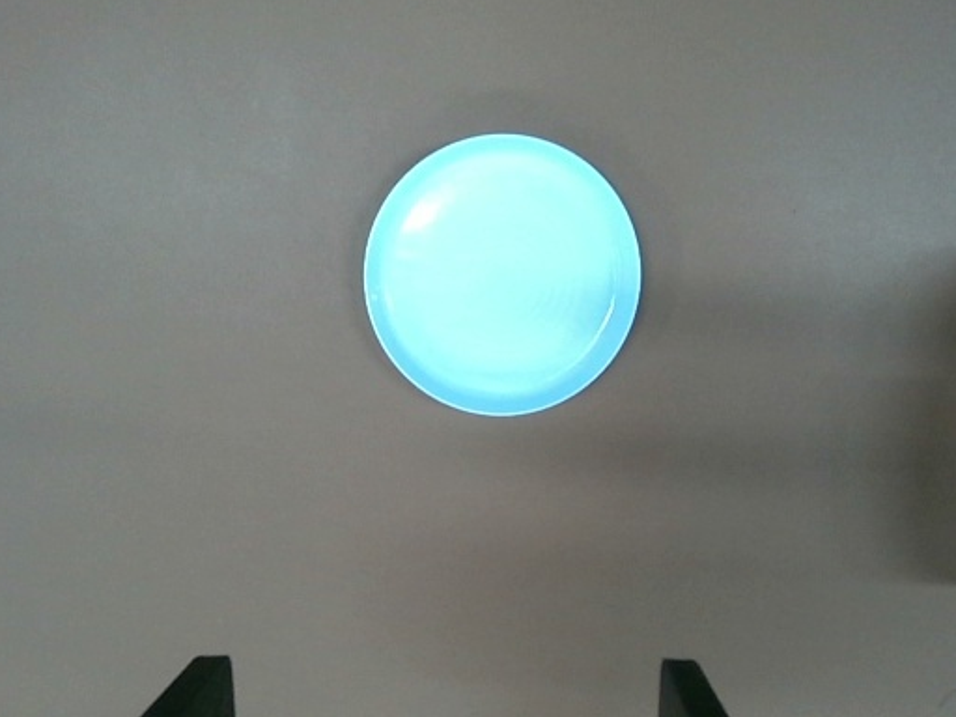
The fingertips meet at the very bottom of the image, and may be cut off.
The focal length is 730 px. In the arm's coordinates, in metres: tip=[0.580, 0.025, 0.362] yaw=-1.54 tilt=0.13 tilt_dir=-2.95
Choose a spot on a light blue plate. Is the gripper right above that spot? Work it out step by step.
Light blue plate: pixel (505, 249)
Spot straight below the gripper: (465, 408)
Error right in the image ≈ 0.029 m
Error up in the image ≈ 0.107 m
Image right, in the arm's axes = (cos(yaw), sin(yaw)) = (cos(-1.54), sin(-1.54)) = (0.031, -1.000)
Image up, in the arm's axes = (-sin(yaw), cos(yaw)) = (1.000, 0.031)
Move = error right * image right + error up * image up = 0.029 * (0.031, -1.000) + 0.107 * (1.000, 0.031) = (0.108, -0.026) m
Target = tip + move = (0.580, 0.025) + (0.108, -0.026) = (0.688, -0.001) m
Length of the move = sqrt(0.108^2 + (-0.026)^2) = 0.111 m
Lined up (within 0.02 m)? 0.111 >= 0.02, so no
